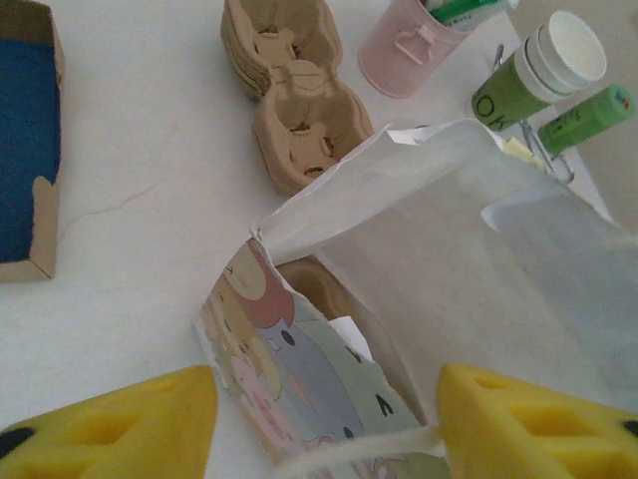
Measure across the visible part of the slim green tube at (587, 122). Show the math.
True size ≈ 4.7 cm
Edges: (579, 105), (594, 135)
Apparent size = √((594 - 579)² + (135 - 105)²) = 34 px
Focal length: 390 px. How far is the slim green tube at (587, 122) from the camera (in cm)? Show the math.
Distance = focal length × true size / apparent size = 390 × 4.7 / 34 = 53.9 cm
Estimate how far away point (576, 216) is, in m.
0.155
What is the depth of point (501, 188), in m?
0.165
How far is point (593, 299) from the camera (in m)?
0.173
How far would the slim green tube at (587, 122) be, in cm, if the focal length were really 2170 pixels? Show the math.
Distance = focal length × true size / apparent size = 2170 × 4.7 / 34 = 300.0 cm
